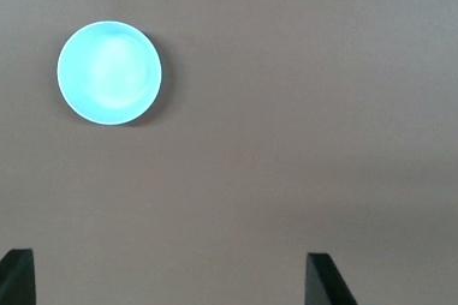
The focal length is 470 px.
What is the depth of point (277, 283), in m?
0.604
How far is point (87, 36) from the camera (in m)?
0.544
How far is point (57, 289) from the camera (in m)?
0.606
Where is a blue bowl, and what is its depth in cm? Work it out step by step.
Position in the image: (109, 67)
Opposite edges: (109, 21), (109, 124)
Apparent size = 124 - 21 = 103 px
True size: about 12.2 cm
Depth = focal length * true size / apparent size = 470 * 12.2 / 103 = 55.7 cm
